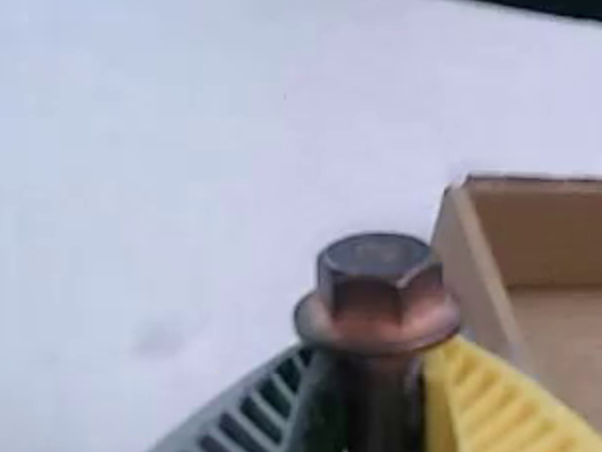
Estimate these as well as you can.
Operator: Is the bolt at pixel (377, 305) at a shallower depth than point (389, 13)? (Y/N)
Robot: Y
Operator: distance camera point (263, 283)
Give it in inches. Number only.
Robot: 10.7
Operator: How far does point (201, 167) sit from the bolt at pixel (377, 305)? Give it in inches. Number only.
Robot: 8.0
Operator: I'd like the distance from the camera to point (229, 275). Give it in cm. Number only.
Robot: 27.3
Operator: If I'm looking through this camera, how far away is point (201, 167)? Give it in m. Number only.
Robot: 0.307
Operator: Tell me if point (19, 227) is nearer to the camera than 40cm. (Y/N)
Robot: Y
